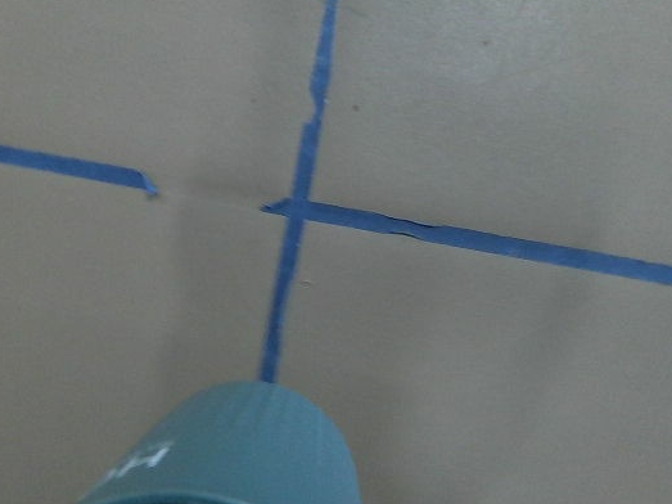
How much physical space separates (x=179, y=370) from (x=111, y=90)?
15.6cm

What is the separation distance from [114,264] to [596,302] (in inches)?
9.94

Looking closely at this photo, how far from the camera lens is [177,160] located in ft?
1.04

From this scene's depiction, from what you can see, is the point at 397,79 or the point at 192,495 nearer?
the point at 192,495

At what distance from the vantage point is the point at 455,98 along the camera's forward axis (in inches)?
12.27

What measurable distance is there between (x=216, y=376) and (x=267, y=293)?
0.05 meters

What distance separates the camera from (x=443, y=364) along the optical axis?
308 millimetres

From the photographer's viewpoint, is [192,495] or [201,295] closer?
[192,495]

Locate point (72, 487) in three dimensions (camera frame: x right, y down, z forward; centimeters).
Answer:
(-14.3, 12.8, 31.4)

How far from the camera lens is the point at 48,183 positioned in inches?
12.61

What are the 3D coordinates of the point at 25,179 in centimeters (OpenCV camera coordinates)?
(-17.1, -4.0, 32.1)

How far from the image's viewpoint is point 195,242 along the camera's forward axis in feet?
1.03

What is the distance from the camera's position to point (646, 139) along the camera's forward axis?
0.31 meters

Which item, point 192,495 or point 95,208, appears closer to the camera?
point 192,495

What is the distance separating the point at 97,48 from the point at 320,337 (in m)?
0.20

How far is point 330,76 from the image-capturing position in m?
0.32

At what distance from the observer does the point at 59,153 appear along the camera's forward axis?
1.052 feet

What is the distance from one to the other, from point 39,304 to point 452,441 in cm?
23.3

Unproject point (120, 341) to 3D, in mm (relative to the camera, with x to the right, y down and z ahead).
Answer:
(-117, 48, 316)

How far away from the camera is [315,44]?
0.32 m

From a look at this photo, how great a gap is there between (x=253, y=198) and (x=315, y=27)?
0.314ft
